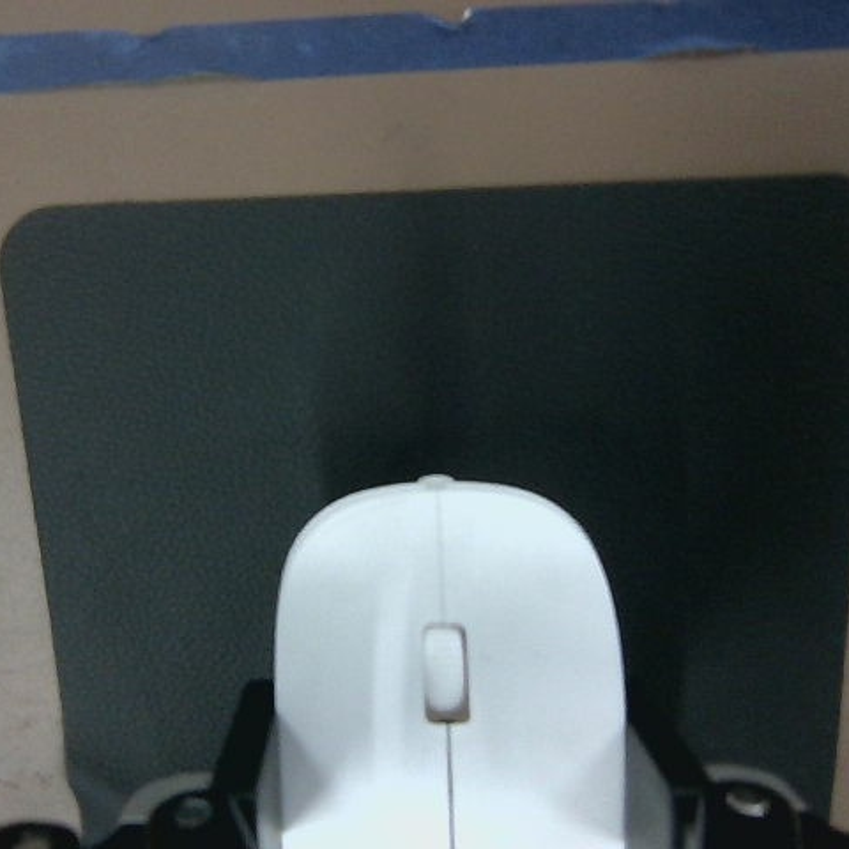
(1) Distance between end-effector fingertips and the mouse seen at (x=450, y=667)? Report lengths in centimeters. Answer in JSON.
Solution: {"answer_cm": 3}
